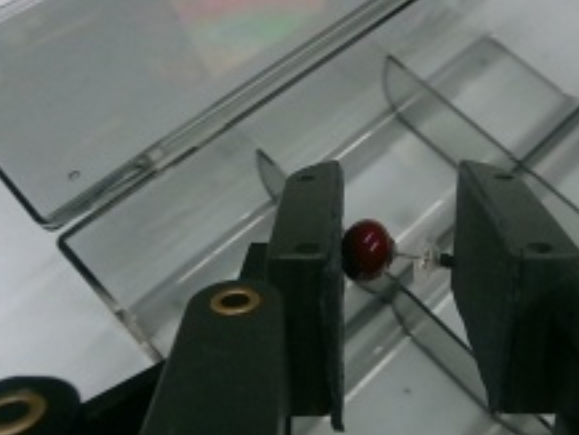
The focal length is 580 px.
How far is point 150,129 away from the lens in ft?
0.715

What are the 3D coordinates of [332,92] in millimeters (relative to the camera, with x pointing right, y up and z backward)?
(15, 43, -199)

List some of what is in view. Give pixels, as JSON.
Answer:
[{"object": "pin", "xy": [372, 249]}]

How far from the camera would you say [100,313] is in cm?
18.9

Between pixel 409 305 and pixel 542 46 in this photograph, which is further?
pixel 542 46

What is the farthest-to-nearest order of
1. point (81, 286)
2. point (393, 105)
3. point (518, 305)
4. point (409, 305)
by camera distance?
point (393, 105)
point (81, 286)
point (409, 305)
point (518, 305)

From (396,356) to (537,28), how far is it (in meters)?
0.138

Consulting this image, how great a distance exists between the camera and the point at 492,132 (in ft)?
0.708

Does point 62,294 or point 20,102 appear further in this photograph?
point 20,102

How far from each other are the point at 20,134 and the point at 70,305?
0.069m

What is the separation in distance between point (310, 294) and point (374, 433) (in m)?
0.107

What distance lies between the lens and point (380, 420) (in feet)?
0.549

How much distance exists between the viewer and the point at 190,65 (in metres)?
0.232

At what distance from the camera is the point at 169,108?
223mm

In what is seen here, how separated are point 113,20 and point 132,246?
0.352 ft

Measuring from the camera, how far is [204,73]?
0.755ft

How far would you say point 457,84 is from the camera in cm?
22.7

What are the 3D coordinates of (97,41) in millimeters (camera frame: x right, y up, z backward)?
(-74, 69, -239)
